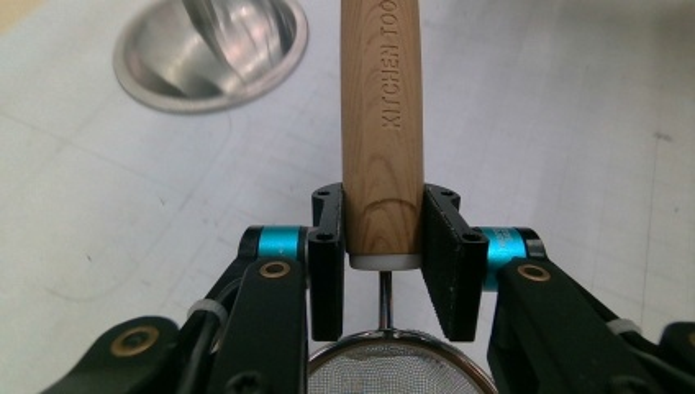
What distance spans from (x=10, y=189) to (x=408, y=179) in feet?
0.83

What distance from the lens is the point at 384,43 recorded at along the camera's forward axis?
0.305 feet

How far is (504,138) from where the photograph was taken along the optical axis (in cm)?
22.7

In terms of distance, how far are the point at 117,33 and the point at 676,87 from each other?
417 mm

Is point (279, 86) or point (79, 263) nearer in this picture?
point (79, 263)

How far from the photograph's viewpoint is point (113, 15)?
0.29 m

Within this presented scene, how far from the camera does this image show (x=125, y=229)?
203 mm

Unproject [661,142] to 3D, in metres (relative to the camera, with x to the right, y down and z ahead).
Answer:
(0.198, -0.035, 0.223)

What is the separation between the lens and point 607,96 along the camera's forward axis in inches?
9.49

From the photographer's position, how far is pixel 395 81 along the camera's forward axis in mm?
94

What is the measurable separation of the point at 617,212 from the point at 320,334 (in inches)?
7.94

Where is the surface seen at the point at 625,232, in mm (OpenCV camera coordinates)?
(154, 19, 195)

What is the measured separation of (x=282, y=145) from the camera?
8.95 inches

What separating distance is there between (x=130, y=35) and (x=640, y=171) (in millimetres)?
368

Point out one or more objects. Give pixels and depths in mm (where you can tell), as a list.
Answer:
- mesh bowl (399, 373)
- wooden-handled strainer (382, 130): 94 mm

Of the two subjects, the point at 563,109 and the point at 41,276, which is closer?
the point at 41,276

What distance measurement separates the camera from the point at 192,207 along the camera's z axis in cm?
20.8

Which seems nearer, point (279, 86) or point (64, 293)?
point (64, 293)
